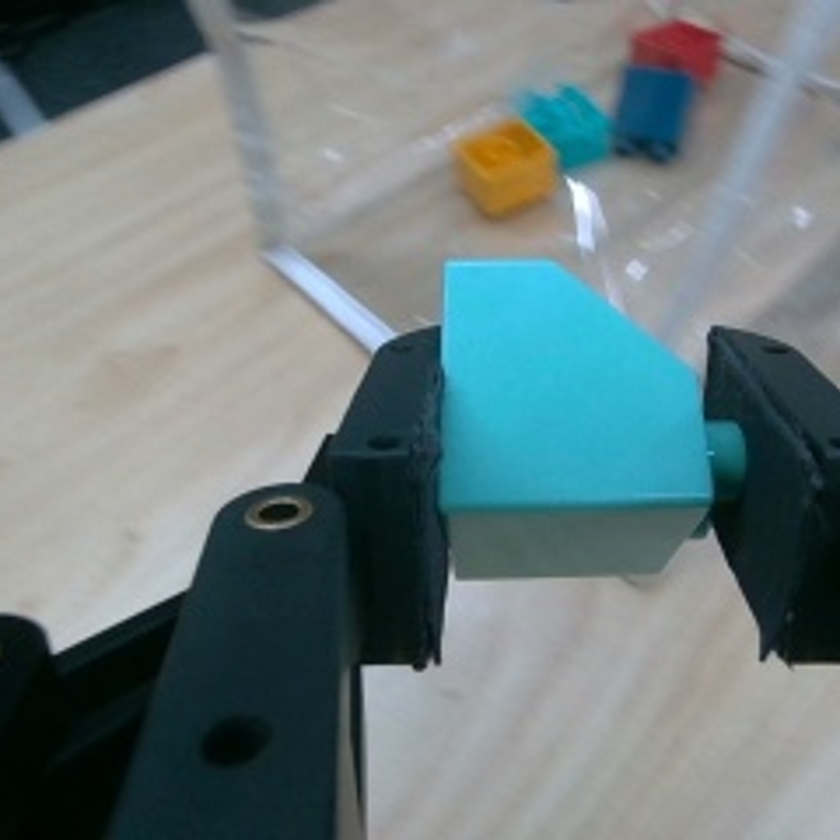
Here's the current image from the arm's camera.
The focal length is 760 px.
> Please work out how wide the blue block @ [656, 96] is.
3.0 centimetres
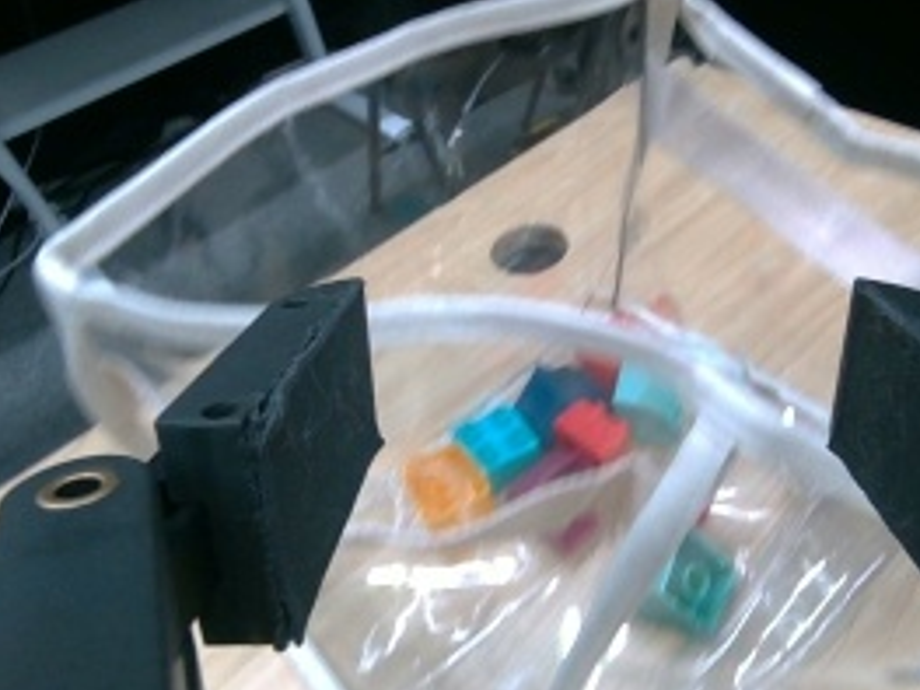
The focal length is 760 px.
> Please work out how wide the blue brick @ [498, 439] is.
3.0 centimetres
